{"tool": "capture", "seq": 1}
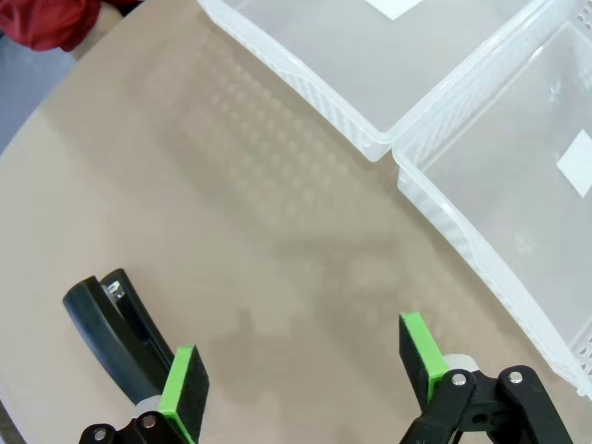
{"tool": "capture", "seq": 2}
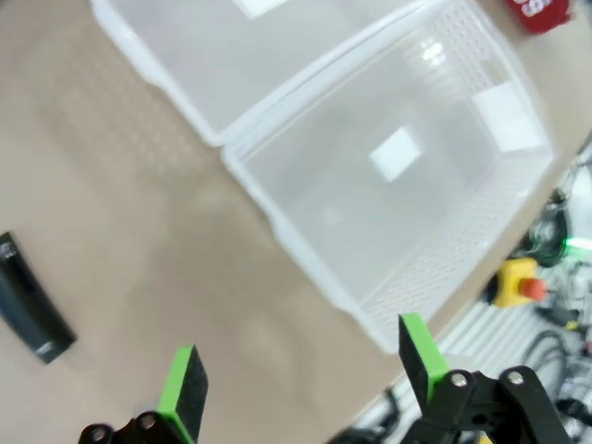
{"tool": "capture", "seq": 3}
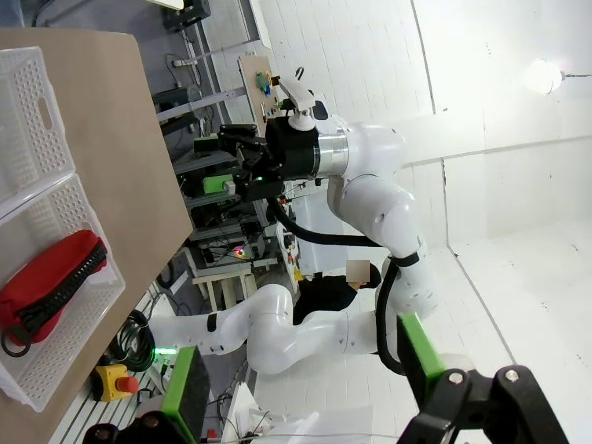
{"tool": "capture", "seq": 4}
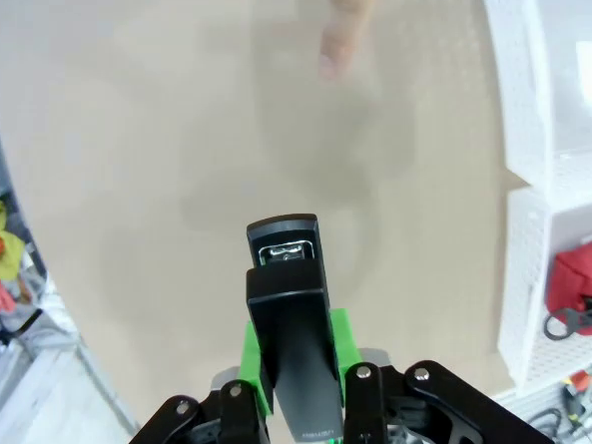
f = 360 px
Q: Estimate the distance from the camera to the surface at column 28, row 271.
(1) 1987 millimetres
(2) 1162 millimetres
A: 2
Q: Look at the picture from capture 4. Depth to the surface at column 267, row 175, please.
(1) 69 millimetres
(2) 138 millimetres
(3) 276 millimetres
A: 3
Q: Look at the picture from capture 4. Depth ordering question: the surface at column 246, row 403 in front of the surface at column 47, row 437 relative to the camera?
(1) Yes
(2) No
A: 1
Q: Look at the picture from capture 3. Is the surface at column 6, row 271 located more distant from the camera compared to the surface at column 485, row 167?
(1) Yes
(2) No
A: 2
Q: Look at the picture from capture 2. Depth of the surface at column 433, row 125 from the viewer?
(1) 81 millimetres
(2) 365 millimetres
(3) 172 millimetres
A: 2
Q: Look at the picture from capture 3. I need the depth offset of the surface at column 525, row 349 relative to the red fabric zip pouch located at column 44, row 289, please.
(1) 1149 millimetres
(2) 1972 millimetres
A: 2
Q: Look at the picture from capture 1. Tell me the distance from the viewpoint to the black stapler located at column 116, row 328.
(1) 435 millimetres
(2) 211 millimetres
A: 2
